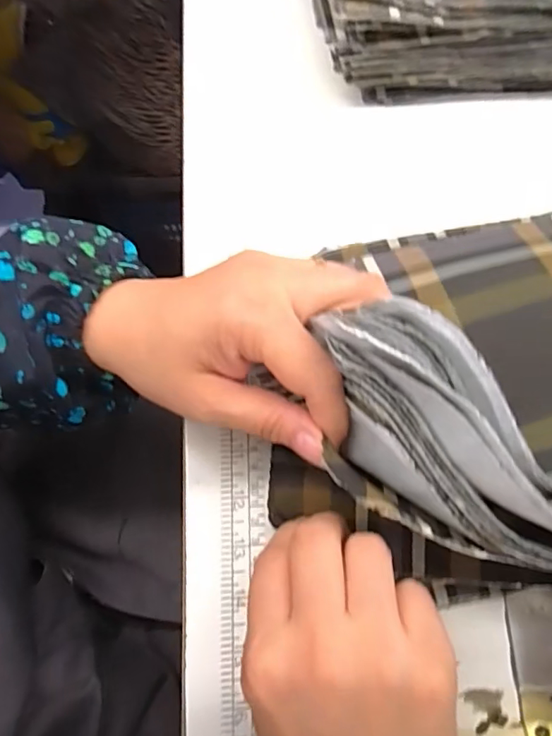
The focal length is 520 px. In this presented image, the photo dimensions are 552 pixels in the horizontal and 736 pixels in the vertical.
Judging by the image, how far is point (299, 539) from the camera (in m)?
0.20

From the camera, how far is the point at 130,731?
410 millimetres

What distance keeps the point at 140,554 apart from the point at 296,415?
26.0 cm

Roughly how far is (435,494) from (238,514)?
114 mm

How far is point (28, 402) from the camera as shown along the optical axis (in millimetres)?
266

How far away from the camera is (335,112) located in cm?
37.1

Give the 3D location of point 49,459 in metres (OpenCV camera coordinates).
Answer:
(-0.178, 0.074, 0.414)

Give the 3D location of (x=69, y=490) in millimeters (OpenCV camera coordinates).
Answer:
(-164, 101, 416)

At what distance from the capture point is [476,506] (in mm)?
204

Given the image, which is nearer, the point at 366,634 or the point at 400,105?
the point at 366,634

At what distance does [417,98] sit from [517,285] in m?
0.17

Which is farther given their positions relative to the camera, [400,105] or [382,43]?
[400,105]

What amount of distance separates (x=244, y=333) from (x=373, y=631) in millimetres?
123

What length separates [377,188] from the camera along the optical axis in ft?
1.32

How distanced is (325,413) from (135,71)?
727mm

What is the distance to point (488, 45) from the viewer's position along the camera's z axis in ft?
1.12

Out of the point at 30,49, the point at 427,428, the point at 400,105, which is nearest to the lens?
the point at 427,428

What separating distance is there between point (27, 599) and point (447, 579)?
274mm

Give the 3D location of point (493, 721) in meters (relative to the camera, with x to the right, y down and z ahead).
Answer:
(0.107, 0.174, 0.237)

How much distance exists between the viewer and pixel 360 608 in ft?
0.60

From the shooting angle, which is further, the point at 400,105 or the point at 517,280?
the point at 400,105

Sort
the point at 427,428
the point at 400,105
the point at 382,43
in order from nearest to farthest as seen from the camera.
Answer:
the point at 427,428 → the point at 382,43 → the point at 400,105

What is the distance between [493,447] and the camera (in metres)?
0.18
